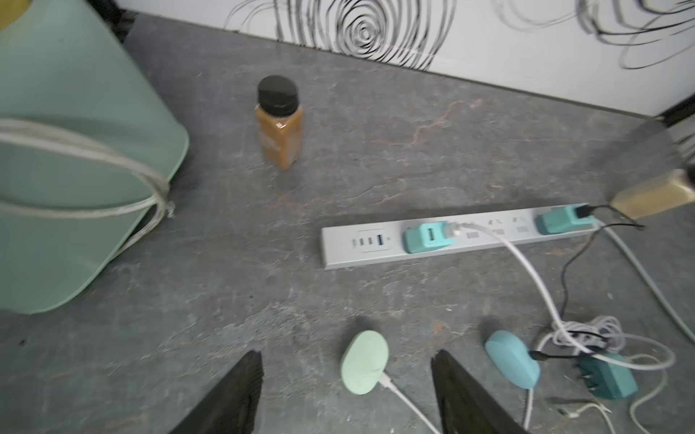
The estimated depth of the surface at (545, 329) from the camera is 33.0 cm.
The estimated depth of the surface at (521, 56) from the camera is 47.9 cm.
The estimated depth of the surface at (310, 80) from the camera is 41.0 cm.
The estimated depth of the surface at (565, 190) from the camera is 42.6 cm.
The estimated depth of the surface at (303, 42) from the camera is 46.5 cm.
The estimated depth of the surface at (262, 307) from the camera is 27.7 cm.
